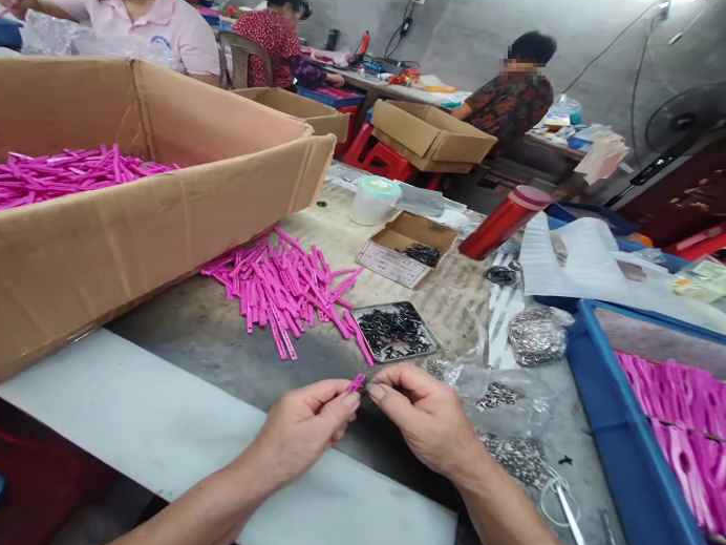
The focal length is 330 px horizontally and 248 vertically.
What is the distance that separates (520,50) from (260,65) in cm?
138.7

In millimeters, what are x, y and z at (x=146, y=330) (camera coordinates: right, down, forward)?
(-239, 84, 351)

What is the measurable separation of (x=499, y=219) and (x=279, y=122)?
41.8 cm

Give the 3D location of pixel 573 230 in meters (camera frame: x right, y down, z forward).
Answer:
(0.433, -0.119, 0.703)

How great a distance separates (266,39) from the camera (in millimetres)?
1570

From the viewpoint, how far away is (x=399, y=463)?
339mm

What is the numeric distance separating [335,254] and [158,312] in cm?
27.7

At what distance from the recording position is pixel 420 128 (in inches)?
50.29

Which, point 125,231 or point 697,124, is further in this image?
point 697,124

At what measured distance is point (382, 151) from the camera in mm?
1529

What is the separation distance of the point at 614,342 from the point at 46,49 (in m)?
1.11

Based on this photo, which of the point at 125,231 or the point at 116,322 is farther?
the point at 116,322

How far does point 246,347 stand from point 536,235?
585 mm

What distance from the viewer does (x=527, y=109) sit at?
1.51 metres

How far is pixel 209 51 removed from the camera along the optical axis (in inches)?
37.04

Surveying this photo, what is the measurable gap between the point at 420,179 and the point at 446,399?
7.047 feet

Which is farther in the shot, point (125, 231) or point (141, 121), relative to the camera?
point (141, 121)

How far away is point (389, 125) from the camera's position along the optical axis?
1.41m

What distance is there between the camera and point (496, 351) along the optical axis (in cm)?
49.0

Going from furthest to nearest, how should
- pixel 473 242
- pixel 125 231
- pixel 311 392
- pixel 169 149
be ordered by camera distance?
pixel 473 242 > pixel 169 149 > pixel 311 392 > pixel 125 231

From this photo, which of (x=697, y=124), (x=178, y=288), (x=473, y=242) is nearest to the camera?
(x=178, y=288)

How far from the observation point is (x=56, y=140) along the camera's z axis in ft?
1.32

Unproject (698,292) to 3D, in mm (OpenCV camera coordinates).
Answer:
(691, 49, 740)
